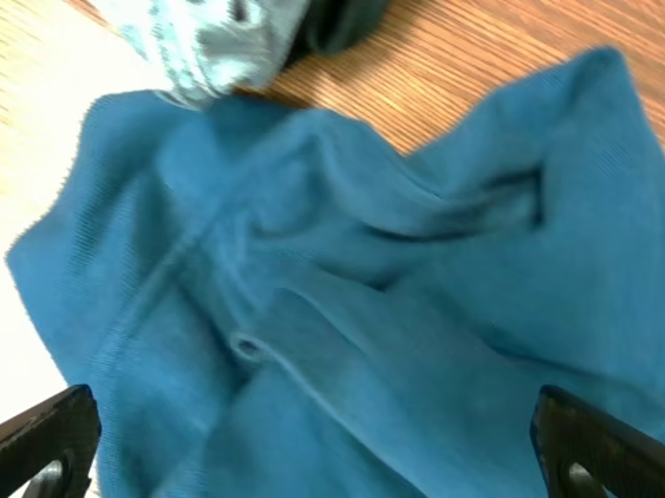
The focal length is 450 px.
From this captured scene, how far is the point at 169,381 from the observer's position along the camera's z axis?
0.157 meters

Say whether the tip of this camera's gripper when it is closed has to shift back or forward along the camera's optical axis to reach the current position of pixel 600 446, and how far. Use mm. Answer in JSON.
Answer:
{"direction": "back", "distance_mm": 20}

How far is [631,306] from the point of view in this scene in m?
0.149

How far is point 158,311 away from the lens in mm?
161

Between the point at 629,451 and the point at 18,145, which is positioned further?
the point at 18,145

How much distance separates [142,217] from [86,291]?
0.034m

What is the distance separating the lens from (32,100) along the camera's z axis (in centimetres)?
17.9

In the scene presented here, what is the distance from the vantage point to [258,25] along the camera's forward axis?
12.9 cm

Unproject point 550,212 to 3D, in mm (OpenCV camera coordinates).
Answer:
(69, -12, 144)

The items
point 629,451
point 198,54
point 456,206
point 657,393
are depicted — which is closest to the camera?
point 629,451

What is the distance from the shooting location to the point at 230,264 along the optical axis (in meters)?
0.174

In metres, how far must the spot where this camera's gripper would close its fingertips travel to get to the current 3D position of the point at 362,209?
0.072

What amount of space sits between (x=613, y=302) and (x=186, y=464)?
155 mm

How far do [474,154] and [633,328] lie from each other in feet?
0.262

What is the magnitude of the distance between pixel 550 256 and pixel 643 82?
101mm

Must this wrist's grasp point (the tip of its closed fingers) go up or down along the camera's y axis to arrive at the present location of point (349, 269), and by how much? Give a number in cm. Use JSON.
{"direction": "up", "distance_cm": 2.7}

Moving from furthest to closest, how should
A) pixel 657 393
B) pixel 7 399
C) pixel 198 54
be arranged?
pixel 7 399 → pixel 657 393 → pixel 198 54

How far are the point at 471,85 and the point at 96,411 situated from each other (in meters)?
0.174

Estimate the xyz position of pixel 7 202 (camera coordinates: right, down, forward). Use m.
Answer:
(-0.134, -0.019, 0.181)

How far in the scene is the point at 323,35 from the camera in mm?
158

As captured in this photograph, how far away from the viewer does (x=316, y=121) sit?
0.151 metres

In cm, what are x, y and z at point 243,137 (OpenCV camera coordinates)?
(-3.3, -4.2, 16.6)

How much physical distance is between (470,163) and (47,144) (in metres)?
0.165

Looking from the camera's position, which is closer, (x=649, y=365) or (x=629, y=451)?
(x=629, y=451)

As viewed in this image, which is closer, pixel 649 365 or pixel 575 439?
pixel 575 439

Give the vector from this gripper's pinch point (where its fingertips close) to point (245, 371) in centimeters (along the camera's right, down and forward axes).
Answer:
(-2.9, 1.3, 7.5)

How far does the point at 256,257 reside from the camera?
162mm
